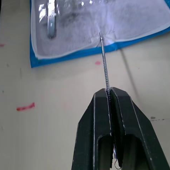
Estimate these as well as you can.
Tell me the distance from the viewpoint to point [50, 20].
About 18.0 cm
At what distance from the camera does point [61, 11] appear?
About 18.3 cm
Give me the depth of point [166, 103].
About 13.0 cm
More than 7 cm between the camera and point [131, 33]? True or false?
True
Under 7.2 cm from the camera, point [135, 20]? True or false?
False
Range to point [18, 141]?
About 14.0 cm
